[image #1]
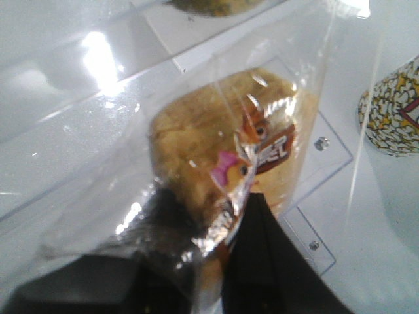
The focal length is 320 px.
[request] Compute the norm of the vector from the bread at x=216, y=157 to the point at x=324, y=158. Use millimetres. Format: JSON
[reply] {"answer_mm": 264}
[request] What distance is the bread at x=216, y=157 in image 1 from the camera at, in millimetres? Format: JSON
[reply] {"answer_mm": 106}
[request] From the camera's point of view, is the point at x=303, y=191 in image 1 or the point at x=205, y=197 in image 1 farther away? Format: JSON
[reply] {"answer": "point at x=303, y=191 in image 1"}
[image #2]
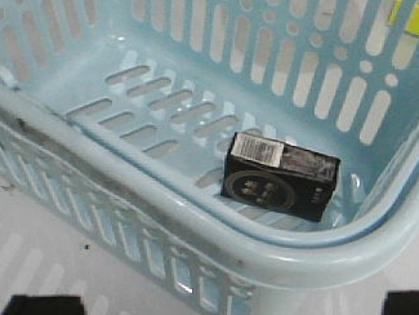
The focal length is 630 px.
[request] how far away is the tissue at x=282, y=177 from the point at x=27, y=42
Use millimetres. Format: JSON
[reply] {"answer_mm": 207}
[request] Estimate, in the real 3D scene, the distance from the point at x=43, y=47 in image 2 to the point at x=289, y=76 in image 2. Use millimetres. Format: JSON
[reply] {"answer_mm": 184}
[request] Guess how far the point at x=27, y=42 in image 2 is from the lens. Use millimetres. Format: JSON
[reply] {"answer_mm": 458}
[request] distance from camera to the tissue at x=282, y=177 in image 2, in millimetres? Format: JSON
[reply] {"answer_mm": 406}
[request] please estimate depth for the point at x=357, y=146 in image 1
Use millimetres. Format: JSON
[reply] {"answer_mm": 356}
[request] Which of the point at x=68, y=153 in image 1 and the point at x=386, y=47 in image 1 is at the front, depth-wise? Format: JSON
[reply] {"answer": "point at x=68, y=153 in image 1"}
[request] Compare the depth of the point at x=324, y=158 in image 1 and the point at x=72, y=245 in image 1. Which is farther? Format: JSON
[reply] {"answer": "point at x=324, y=158 in image 1"}
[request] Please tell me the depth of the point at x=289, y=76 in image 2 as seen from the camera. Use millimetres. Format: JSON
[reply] {"answer_mm": 458}
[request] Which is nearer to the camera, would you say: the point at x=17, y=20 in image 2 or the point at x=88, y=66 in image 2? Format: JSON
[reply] {"answer": "point at x=17, y=20 in image 2"}
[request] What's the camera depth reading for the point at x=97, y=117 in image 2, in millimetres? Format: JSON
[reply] {"answer_mm": 487}
